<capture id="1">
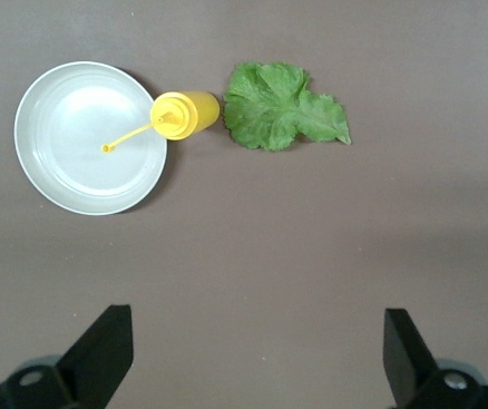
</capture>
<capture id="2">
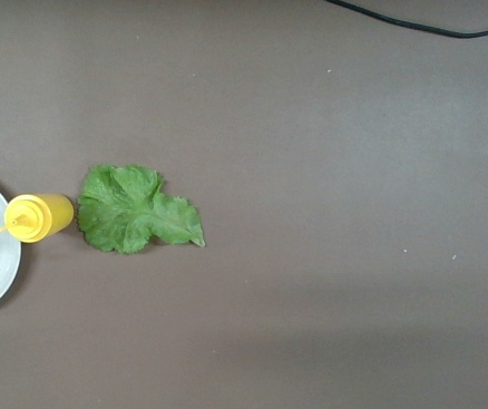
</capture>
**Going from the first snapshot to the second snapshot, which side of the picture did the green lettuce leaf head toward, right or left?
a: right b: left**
b

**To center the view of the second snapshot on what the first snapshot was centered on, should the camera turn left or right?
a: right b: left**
b

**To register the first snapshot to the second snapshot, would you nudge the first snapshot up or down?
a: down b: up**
a

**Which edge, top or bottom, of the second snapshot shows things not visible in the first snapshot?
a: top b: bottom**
a

